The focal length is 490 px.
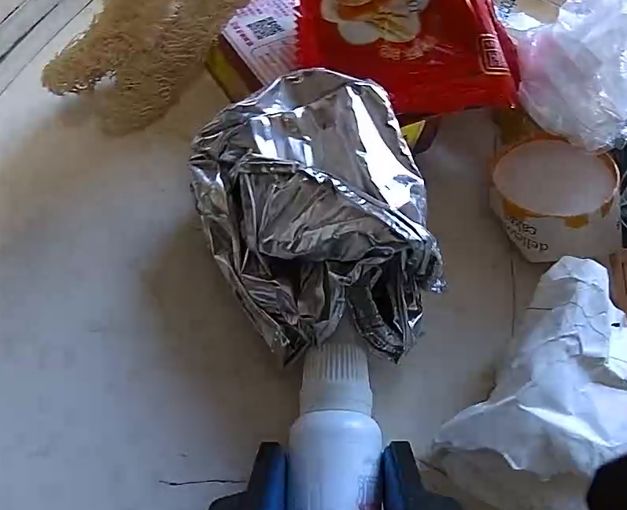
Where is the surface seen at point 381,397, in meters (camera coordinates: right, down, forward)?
(0.020, 0.042, 0.140)

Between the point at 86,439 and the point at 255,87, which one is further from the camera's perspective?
the point at 255,87

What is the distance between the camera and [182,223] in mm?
159

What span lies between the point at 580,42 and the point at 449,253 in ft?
0.29

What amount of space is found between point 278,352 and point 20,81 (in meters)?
0.17

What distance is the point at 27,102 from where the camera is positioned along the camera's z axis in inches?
7.03

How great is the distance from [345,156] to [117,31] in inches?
3.55

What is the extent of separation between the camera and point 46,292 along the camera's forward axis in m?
0.14

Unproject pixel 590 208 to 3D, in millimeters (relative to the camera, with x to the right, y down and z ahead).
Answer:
(93, -19, 146)

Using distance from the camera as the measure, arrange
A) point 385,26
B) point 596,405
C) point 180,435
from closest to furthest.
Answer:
point 596,405, point 180,435, point 385,26

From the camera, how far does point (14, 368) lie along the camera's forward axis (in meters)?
0.13

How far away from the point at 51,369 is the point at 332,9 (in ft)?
0.47

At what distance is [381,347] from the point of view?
0.13 metres

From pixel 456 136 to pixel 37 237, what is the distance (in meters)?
0.17

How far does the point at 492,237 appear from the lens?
175 millimetres

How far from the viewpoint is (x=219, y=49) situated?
177mm

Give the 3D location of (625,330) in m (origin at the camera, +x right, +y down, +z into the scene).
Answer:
(0.089, 0.018, 0.118)

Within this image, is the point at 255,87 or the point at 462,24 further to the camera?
the point at 255,87

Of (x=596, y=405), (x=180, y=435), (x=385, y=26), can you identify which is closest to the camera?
(x=596, y=405)

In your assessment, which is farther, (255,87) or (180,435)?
(255,87)

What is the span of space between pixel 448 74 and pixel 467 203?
0.06 meters

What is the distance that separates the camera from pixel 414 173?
0.397 feet

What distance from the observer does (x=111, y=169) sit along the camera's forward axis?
16.6 centimetres
